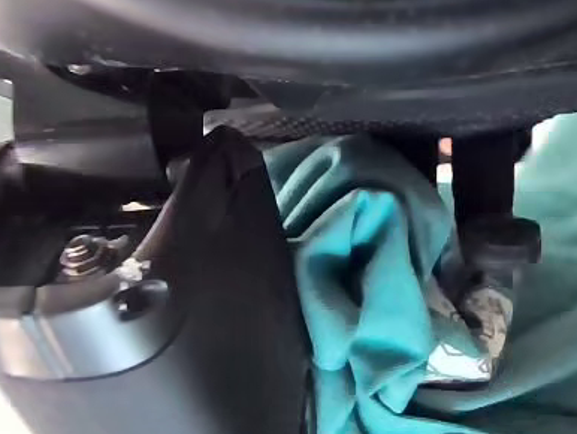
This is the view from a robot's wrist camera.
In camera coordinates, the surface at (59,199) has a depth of 6 cm.
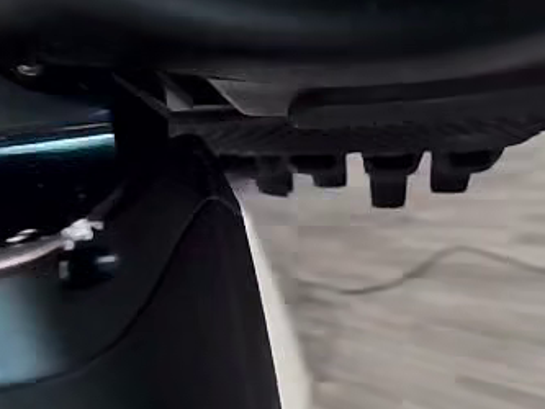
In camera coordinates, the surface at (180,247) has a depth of 7 cm.
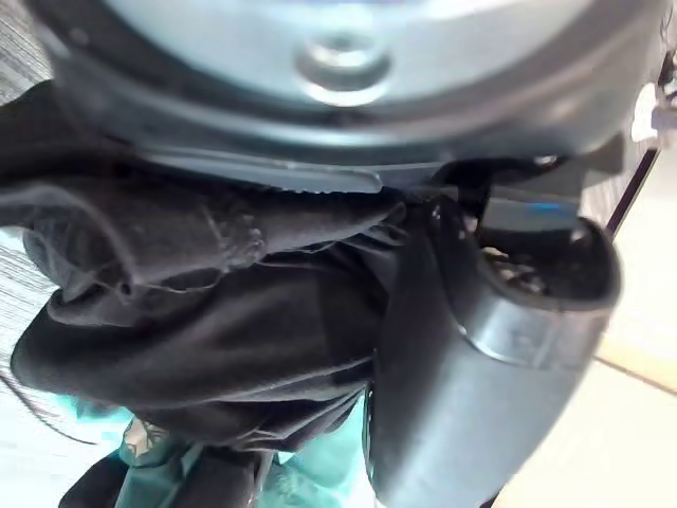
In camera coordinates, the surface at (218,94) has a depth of 5 cm.
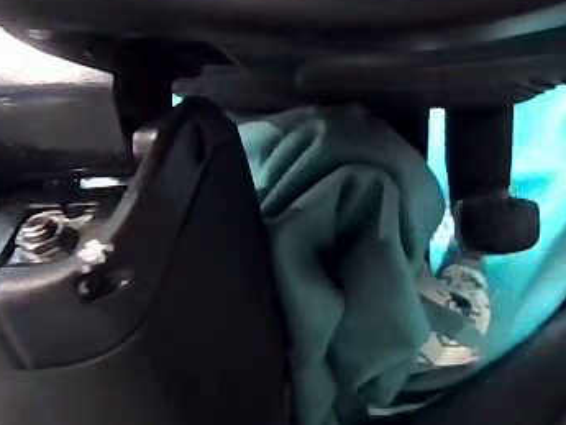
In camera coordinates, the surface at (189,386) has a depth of 7 cm.
